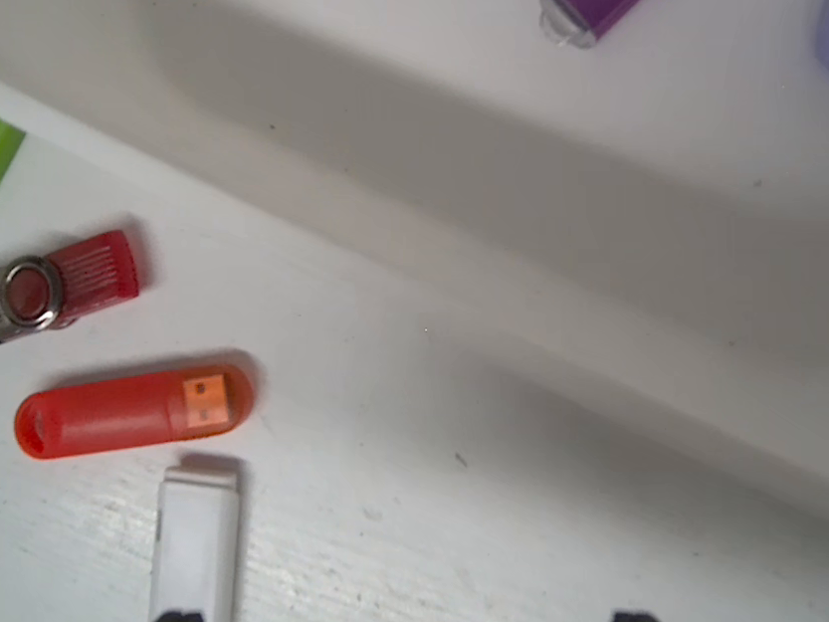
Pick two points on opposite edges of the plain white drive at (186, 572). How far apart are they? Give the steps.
Actual span ~ 2.2 cm
Edge pixels: (151, 570), (240, 577)
Span in the image = sqrt((240 - 151)**2 + (577 - 570)**2) = 89 px
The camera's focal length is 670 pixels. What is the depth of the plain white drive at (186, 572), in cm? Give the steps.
Distance from the camera = focal length * actual span / span in the image = 670 * 2.2 / 89 = 16.6 cm
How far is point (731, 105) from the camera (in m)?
0.157
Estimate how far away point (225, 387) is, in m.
0.169
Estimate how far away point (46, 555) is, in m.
0.180
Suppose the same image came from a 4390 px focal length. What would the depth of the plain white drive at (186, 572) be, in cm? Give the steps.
Distance from the camera = focal length * actual span / span in the image = 4390 * 2.2 / 89 = 108.5 cm
